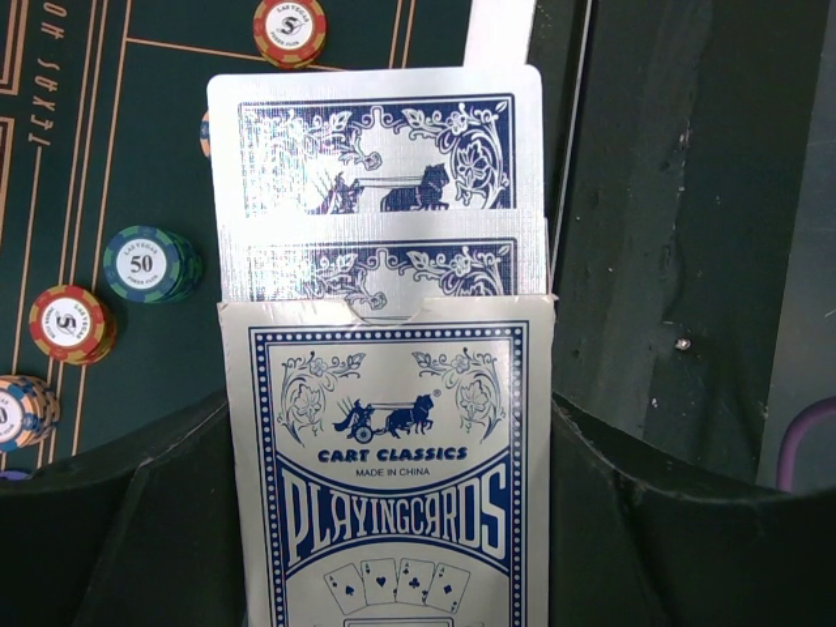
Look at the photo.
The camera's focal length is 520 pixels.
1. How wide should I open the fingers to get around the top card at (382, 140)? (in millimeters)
27 millimeters
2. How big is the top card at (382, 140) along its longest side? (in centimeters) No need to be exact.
Looks like 6 centimeters.
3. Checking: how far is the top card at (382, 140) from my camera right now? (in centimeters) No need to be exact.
The depth is 10 centimeters.
